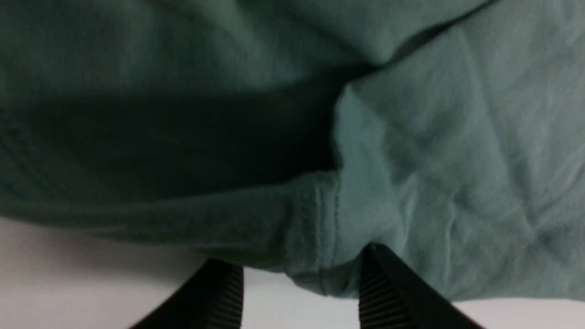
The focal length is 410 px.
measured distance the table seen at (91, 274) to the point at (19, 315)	1.8 cm
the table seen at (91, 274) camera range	10.1 cm
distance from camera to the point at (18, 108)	9.1 cm
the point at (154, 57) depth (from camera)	9.4 cm
